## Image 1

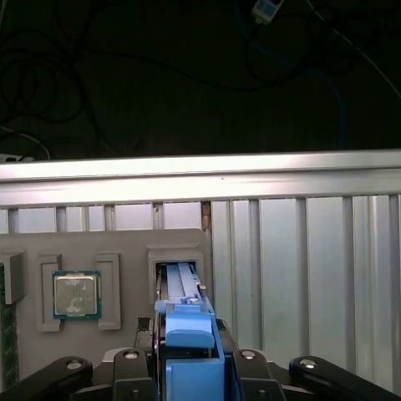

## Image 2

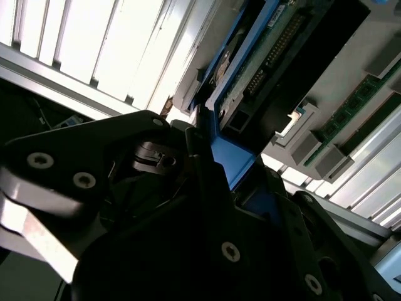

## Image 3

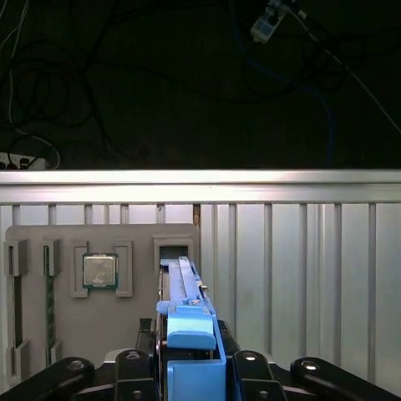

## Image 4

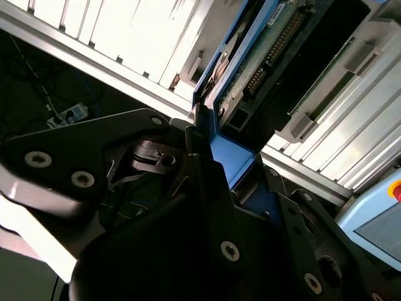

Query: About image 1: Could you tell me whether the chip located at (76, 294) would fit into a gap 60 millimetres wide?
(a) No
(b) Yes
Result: b
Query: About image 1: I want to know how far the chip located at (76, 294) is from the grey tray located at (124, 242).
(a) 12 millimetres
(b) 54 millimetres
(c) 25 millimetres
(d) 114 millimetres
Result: b
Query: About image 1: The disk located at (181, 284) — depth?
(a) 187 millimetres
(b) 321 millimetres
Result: a
